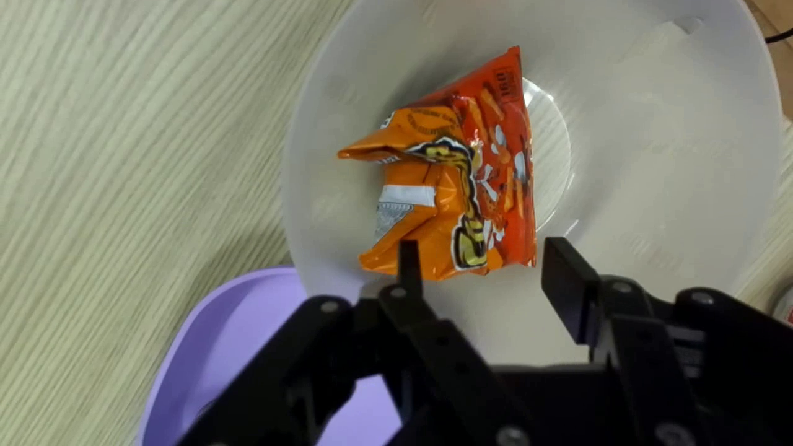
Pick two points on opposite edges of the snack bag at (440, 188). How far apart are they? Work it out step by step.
Actual size ≈ 8.1 cm
Opposite edges: (427, 96), (453, 275)
Size in the image = √((453 - 427)² + (275 - 96)²) = 181 px
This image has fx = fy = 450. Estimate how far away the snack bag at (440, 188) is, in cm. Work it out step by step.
Distance from the camera = focal length × actual size / size in the image = 450 × 8.1 / 181 = 20.1 cm
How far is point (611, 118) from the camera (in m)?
0.252
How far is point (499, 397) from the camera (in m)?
0.077
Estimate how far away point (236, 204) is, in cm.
25.3
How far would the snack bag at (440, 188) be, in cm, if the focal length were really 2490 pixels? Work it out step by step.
Distance from the camera = focal length × actual size / size in the image = 2490 × 8.1 / 181 = 111.4 cm
